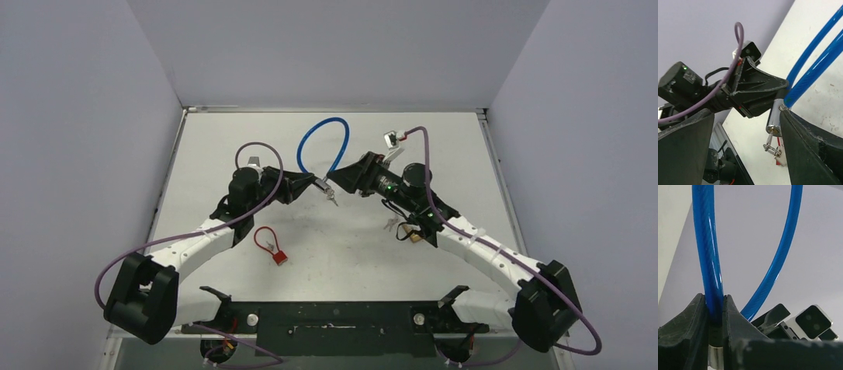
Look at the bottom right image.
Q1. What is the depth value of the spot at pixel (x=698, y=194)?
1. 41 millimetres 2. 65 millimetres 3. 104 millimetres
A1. 3

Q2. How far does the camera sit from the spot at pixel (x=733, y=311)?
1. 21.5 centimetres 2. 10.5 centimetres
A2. 2

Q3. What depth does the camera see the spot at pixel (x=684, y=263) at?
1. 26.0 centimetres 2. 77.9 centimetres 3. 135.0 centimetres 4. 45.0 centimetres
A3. 2

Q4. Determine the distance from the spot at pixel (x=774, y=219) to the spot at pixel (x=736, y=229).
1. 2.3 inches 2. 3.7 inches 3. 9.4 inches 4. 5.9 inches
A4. 4

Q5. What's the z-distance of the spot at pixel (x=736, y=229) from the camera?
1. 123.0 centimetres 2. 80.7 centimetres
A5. 2

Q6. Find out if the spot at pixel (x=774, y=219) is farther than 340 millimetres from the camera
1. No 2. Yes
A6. 2

